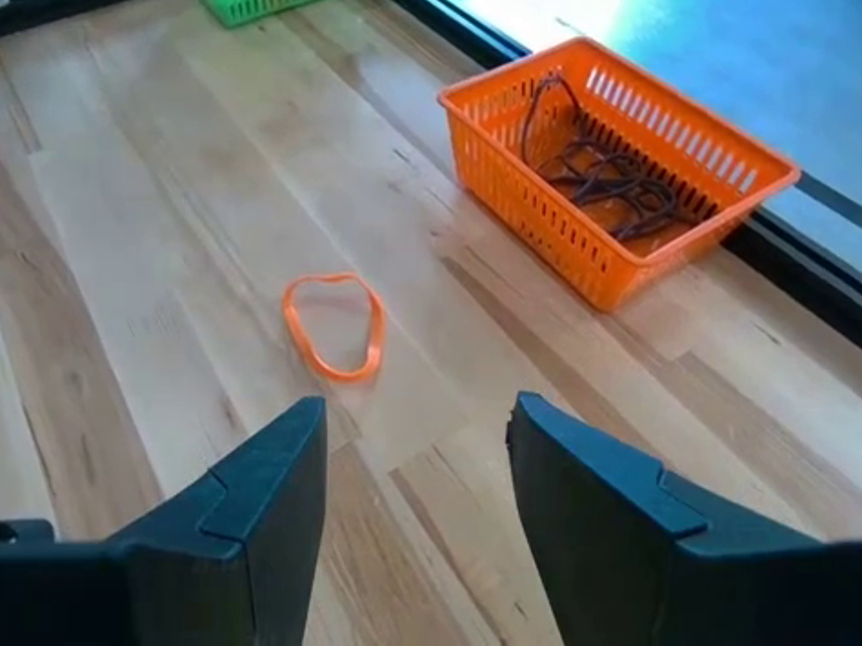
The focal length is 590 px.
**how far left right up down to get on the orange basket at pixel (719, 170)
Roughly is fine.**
right 0.18 m, up 0.02 m

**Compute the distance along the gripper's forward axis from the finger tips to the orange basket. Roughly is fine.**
0.23 m

